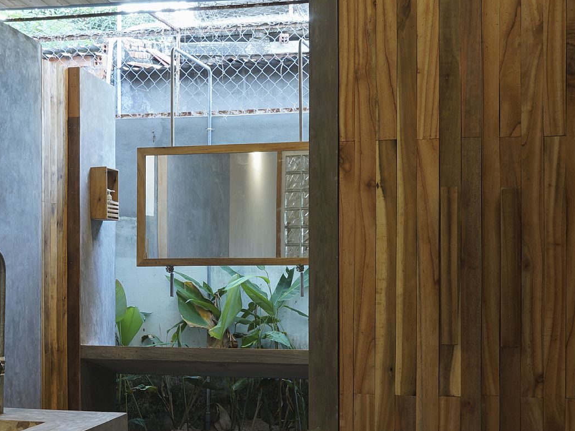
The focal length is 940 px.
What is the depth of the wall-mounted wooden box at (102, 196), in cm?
557.0
